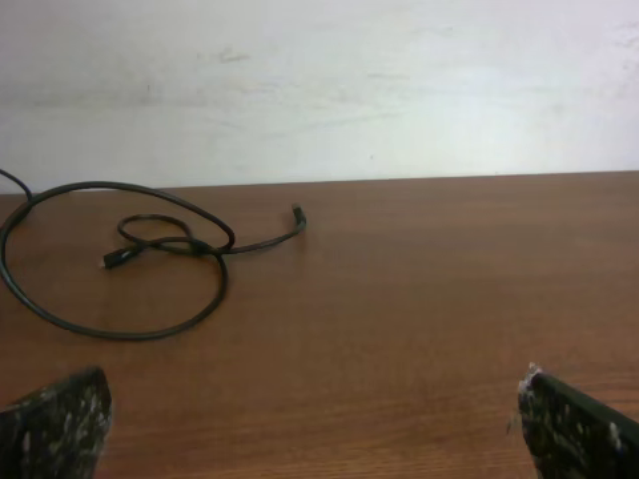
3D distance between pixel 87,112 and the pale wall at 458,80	49.5cm.
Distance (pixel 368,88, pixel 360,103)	2.1cm.
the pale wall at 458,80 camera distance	57.9cm.
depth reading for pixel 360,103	58.5cm.
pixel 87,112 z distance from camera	56.7cm.
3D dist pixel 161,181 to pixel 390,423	47.9cm.
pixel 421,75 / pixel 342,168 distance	16.4cm.
